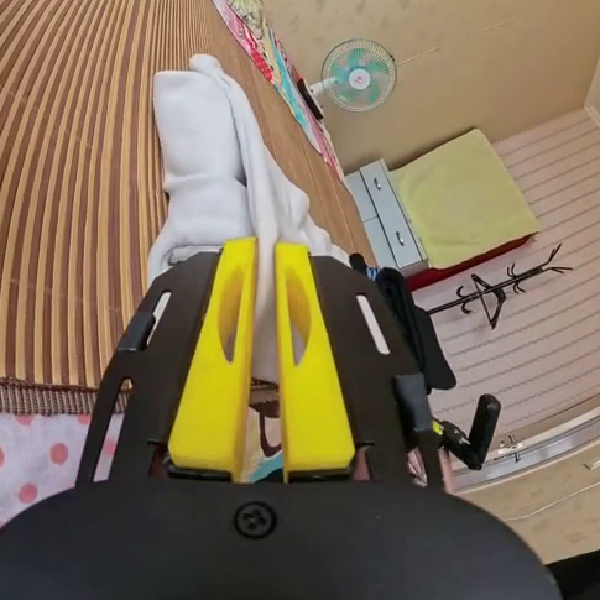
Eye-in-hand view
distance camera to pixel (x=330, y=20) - 5ft
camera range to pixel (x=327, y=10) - 5ft
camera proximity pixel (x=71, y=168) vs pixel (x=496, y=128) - pixel (x=71, y=168)
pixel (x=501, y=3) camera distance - 5ft
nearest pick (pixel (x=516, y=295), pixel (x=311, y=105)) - pixel (x=311, y=105)
